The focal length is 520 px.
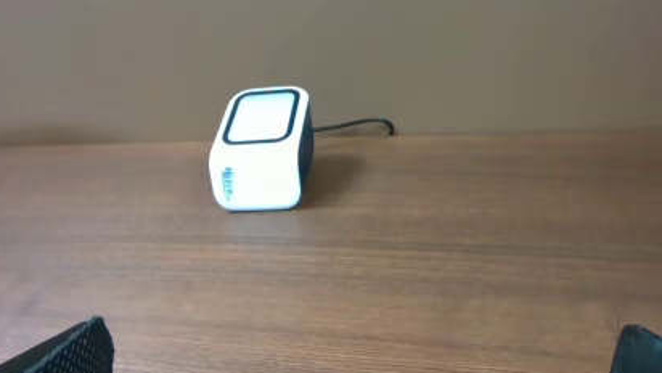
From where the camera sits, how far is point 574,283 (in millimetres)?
366

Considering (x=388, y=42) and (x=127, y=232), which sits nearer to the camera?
(x=127, y=232)

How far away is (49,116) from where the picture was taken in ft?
2.504

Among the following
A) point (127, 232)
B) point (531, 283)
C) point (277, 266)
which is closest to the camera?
point (531, 283)

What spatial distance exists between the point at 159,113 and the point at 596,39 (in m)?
0.546

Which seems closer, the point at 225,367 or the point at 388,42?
the point at 225,367

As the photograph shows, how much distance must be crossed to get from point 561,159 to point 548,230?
0.133 m

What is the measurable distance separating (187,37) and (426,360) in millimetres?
489

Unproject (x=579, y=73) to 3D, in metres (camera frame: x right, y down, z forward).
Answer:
(0.270, -0.123, 0.545)

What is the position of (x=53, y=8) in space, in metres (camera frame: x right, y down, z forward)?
(-0.351, -0.226, 0.668)

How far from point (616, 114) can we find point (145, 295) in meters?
0.511

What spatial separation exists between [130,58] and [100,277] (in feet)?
1.081

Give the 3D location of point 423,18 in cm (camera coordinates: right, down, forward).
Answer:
(10.2, -18.4, 55.7)

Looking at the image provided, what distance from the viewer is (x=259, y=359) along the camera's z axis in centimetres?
35.1

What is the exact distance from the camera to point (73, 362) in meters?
0.087

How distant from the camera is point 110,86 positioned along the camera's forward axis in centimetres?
70.9

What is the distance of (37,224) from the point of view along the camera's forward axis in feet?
1.859

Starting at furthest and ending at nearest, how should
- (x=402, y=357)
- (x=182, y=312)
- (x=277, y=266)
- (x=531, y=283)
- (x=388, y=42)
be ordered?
1. (x=388, y=42)
2. (x=277, y=266)
3. (x=182, y=312)
4. (x=531, y=283)
5. (x=402, y=357)

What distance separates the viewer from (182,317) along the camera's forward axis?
399 mm

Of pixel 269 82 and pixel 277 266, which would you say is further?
pixel 269 82

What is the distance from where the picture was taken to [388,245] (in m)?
0.443

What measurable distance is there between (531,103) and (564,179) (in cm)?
12.1

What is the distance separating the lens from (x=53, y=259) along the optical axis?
0.499 m
